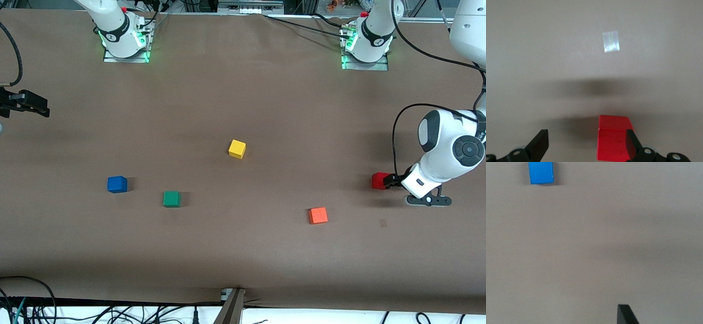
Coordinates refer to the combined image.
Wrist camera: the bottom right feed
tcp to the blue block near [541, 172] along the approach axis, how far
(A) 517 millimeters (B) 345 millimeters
B
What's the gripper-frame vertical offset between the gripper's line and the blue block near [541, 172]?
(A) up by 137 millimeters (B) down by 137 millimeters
A
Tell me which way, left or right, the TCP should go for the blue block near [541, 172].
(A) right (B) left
B
